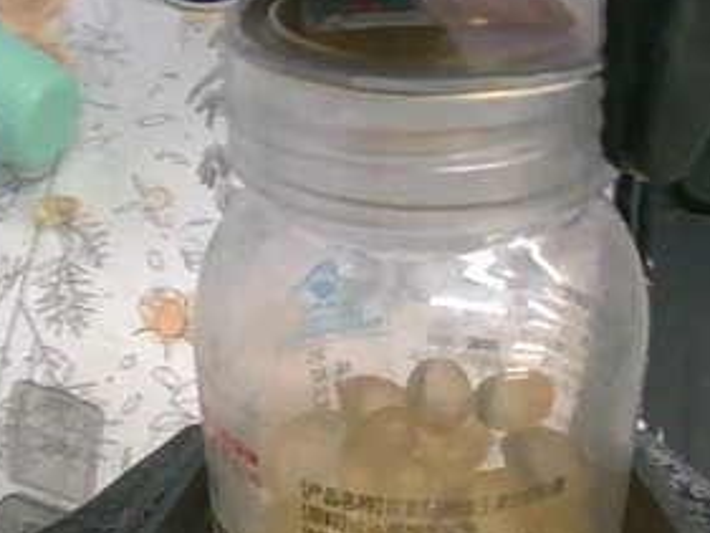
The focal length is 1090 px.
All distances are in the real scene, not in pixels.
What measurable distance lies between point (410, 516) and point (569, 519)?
0.018 m

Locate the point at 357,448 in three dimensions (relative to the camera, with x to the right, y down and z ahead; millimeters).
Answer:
(0, 17, 103)

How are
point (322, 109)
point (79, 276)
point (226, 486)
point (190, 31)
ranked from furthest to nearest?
1. point (190, 31)
2. point (79, 276)
3. point (226, 486)
4. point (322, 109)

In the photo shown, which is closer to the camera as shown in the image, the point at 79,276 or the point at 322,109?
the point at 322,109

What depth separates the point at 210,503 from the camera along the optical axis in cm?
12.7

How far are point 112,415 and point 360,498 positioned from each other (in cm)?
27.4

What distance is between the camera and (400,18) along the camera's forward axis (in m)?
0.101

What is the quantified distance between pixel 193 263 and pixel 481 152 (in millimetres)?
309

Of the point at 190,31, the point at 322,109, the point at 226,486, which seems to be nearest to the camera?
the point at 322,109

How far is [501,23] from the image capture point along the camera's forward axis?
0.333 feet

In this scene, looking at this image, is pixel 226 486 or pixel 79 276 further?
pixel 79 276

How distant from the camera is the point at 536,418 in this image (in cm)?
10.2

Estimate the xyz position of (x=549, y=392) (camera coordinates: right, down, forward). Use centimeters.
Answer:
(1.9, 1.2, 10.2)

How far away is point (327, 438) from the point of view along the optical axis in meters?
0.103

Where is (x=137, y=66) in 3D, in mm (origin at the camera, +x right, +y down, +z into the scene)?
(-83, -77, 433)

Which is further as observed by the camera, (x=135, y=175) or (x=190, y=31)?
(x=190, y=31)

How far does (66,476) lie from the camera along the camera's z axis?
354 mm

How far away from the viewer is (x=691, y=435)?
372 millimetres

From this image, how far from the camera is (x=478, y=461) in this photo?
10.2cm

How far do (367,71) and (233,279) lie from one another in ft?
0.088

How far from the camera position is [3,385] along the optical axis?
14.47 inches

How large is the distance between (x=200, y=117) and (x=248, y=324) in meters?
0.327
